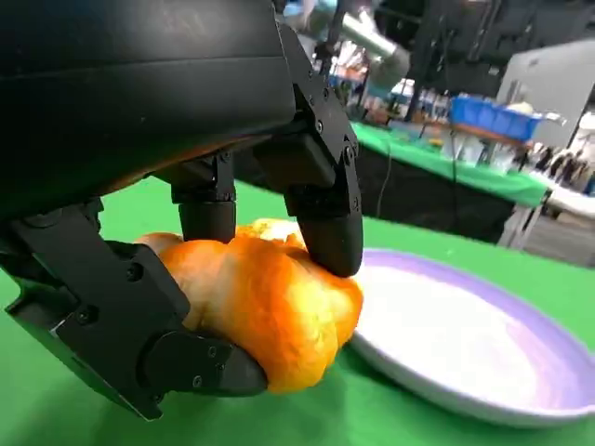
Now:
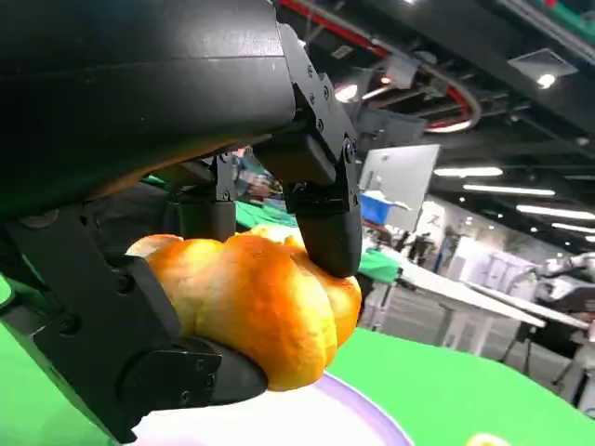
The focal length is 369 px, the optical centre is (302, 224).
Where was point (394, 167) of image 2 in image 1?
[543, 74]
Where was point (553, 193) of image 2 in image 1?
out of view
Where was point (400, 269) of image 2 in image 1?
[548, 191]
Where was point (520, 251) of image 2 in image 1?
out of view
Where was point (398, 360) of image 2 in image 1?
[550, 279]
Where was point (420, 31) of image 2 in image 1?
out of view
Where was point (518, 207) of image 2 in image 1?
out of view
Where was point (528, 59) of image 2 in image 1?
out of view
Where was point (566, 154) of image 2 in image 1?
out of view
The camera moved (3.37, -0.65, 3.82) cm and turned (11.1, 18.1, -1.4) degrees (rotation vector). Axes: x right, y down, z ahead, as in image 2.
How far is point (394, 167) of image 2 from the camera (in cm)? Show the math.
Match in image 1: (543, 74)
Lens distortion: small
Corrected for the turn = (543, 74) rotated by (-11.1, -18.1, 1.4) degrees = (396, 170)
Disparity in y = 170 − 167 = 3 px, too small to triangulate
Estimated depth ≈ 159.6 cm
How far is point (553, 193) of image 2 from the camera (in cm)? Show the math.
Match in image 1: out of view, so can't triangulate
Estimated depth ≈ 558.1 cm
